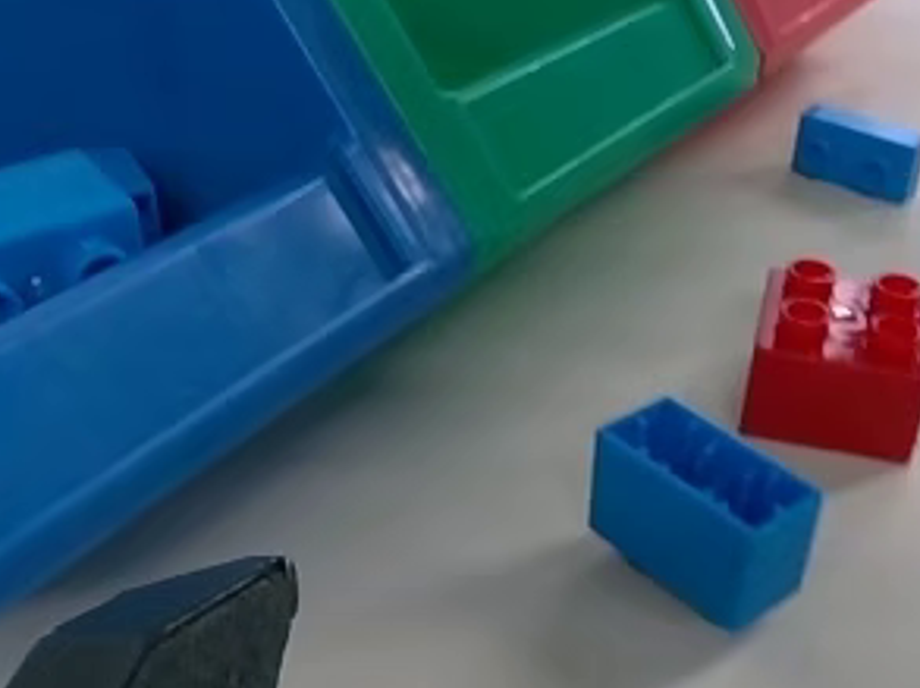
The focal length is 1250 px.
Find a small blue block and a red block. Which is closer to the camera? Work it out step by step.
Small blue block: pixel (701, 510), depth ≈ 17.1 cm
Red block: pixel (839, 375), depth ≈ 20.9 cm
Depths: 17.1 < 20.9
Answer: small blue block
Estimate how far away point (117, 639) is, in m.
0.077
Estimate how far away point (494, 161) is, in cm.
21.3
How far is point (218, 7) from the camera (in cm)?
18.3
